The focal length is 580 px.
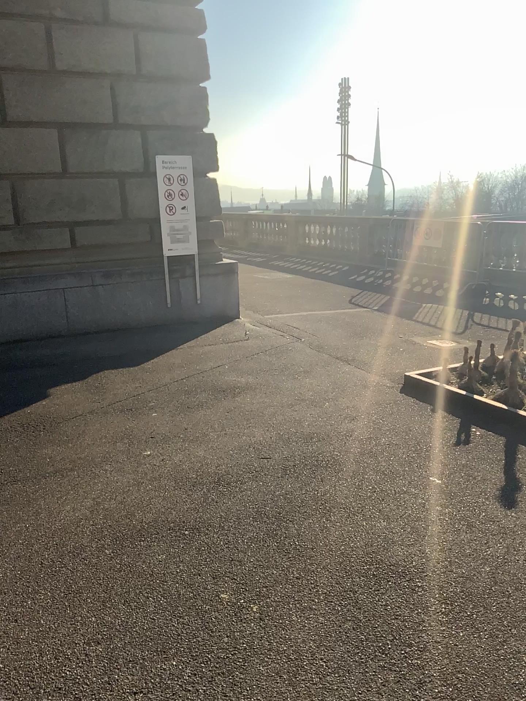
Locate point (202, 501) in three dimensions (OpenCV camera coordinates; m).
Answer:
(-0.30, 0.81, 2.99)

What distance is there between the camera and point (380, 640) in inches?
79.1

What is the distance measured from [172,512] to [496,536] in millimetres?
1517

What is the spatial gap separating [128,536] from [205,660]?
2.81 ft

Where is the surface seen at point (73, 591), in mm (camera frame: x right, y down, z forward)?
(-738, 978, 2289)

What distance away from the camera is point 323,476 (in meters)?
3.24

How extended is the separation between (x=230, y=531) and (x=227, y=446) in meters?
0.98

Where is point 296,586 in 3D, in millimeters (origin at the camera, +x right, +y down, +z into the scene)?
(135, 963, 2305)

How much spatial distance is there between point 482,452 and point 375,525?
3.88 ft

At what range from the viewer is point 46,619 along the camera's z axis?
84.2 inches

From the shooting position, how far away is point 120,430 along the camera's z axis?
3.89 meters

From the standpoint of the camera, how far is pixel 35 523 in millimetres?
2801

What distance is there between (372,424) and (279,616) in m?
2.10

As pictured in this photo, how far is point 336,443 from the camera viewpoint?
3.71 metres

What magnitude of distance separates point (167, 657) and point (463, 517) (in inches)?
61.3

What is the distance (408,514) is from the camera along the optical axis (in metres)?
2.82

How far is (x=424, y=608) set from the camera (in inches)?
85.1

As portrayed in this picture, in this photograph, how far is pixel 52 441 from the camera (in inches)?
146
